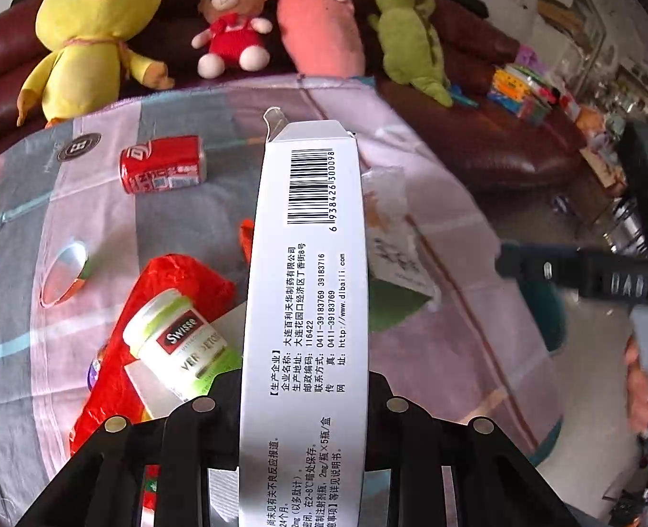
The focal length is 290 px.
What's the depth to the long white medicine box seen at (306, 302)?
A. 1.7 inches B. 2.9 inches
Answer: B
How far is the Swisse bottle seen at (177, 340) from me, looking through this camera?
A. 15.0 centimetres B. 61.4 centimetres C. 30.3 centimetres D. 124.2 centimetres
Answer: A
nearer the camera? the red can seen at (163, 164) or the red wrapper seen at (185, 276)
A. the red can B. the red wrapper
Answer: B
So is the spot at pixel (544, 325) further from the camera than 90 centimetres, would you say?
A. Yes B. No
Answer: B
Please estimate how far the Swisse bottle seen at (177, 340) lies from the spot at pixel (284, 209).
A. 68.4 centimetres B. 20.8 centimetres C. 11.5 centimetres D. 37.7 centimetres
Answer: C
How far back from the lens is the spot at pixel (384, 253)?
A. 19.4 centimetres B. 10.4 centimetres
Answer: A
